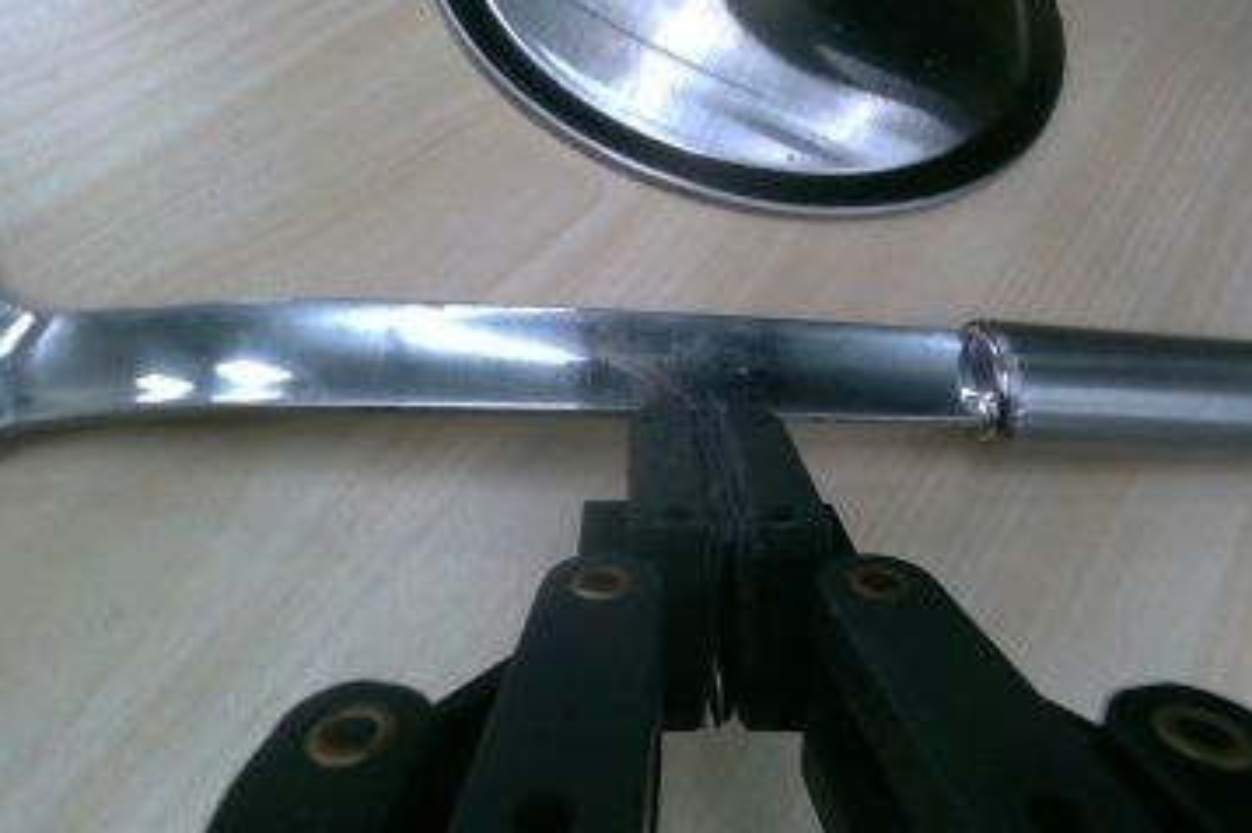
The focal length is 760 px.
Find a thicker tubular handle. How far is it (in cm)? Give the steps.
Location: (1075, 386)
Edges: (1161, 441), (1169, 337)
Size in pixels = √((1169 − 1161)² + (441 − 337)²) = 104 px
True size ≈ 1.8 cm
Depth = focal length × true size / size in pixels = 760 × 1.8 / 104 = 13.2 cm
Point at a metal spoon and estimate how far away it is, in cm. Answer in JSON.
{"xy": [1, 369], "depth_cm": 10.7}
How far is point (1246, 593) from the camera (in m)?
0.125
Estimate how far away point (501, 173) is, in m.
0.138
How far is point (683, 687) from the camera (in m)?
0.073
